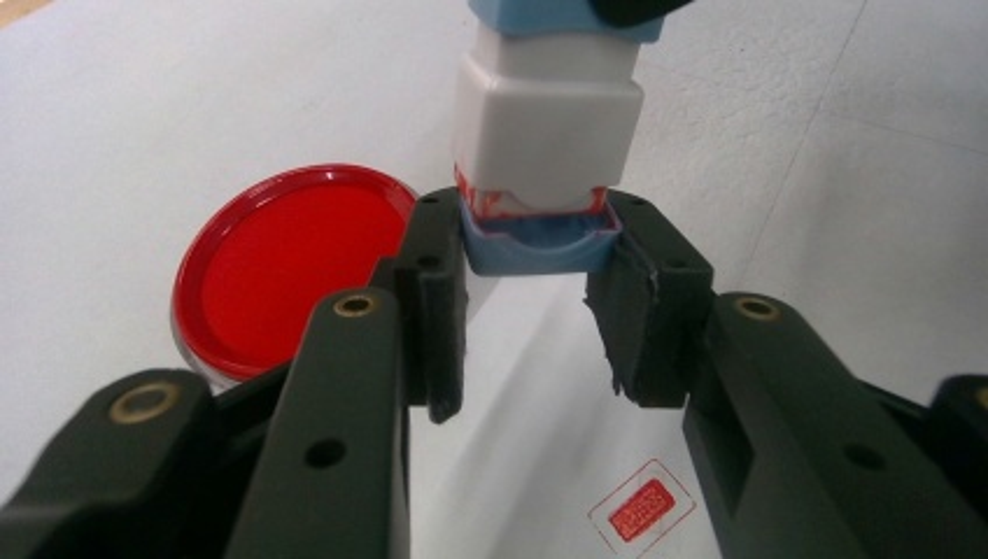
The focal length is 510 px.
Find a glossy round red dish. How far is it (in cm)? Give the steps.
Location: (292, 243)
Edge pixels: (184, 352), (371, 171)
Size in the image = √((371 − 184)² + (352 − 171)²) = 260 px
True size ≈ 7.6 cm
Depth = focal length × true size ÷ size in the image = 510 × 7.6 ÷ 260 = 14.9 cm
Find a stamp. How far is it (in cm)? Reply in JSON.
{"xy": [648, 504], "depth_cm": 11.7}
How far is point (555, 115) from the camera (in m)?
0.084
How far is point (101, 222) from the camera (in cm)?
18.6
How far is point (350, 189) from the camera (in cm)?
16.4
